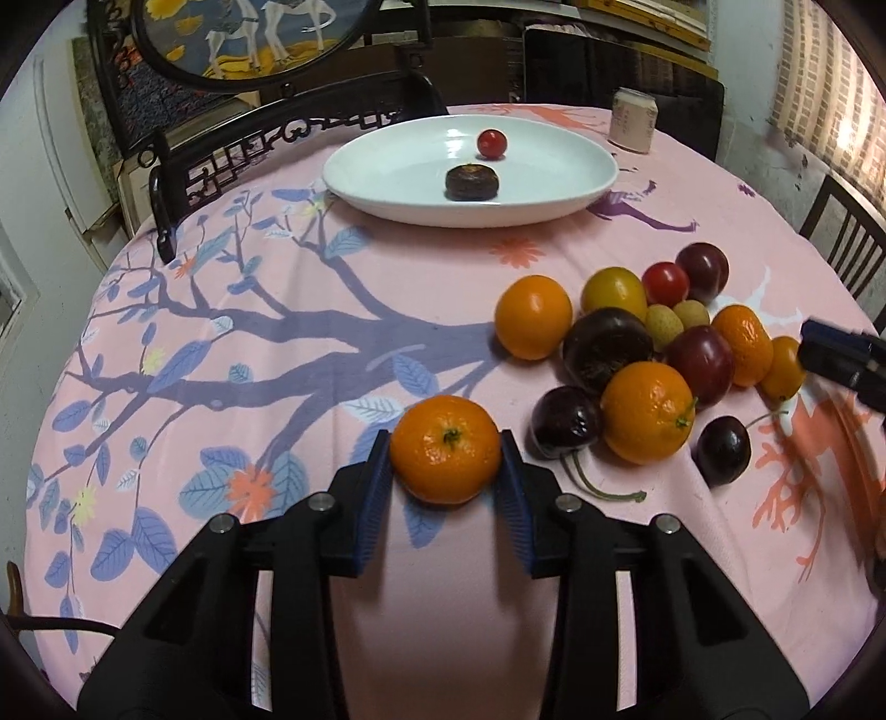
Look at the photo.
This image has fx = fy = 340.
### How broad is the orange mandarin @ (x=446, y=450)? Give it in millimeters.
37 millimeters

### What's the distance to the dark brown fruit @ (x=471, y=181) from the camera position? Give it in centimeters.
22.8 centimeters

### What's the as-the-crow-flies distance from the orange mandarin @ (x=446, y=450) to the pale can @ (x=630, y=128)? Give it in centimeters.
48.1 centimeters

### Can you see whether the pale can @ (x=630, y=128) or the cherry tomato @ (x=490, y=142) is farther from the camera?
The pale can

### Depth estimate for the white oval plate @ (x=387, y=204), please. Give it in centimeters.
19.0 centimeters

